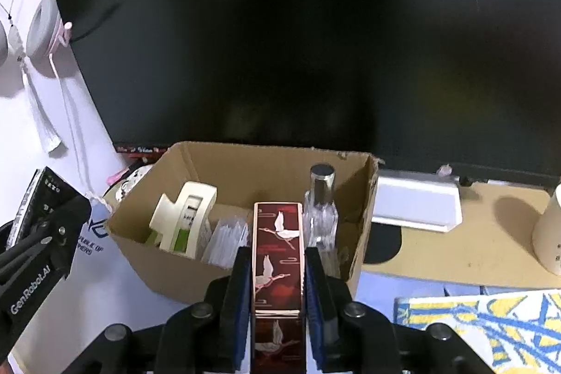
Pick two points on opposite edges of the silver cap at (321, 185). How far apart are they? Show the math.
Real size: about 3.0 cm
Opposite edges: (321, 204), (323, 163)
Size in pixels = sqrt((323 - 321)^2 + (204 - 163)^2) = 41 px
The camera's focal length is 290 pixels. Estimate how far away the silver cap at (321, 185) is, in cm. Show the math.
Distance from the camera = focal length * real size / size in pixels = 290 * 3.0 / 41 = 21.2 cm
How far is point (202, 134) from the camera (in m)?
0.323
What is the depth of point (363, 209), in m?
0.313
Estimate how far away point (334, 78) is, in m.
0.236
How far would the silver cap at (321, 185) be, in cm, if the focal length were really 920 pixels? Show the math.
Distance from the camera = focal length * real size / size in pixels = 920 * 3.0 / 41 = 67.3 cm
